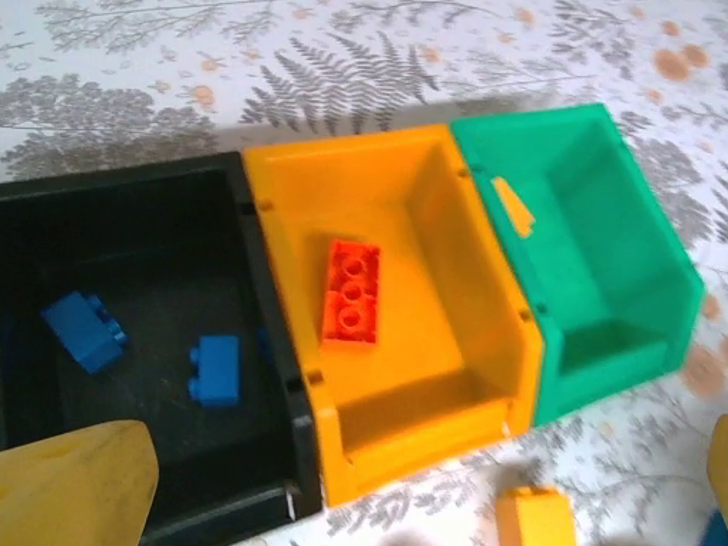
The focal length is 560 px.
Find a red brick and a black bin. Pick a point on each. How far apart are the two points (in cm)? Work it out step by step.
Red brick: at (348, 293), depth ≈ 33.2 cm
Black bin: at (115, 238), depth ≈ 30.2 cm
Offset in the image plane ≈ 12.8 cm
Depth offset = 33.2 - 30.2 = 3.0 cm
Distance = √(offset in the image plane² + depth offset²) = √(12.8² + 3.0²) = 13.1 cm
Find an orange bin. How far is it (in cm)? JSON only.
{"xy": [430, 181], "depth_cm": 34.4}
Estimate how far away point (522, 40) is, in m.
0.501
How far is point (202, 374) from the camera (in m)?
0.277
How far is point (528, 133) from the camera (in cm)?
36.0
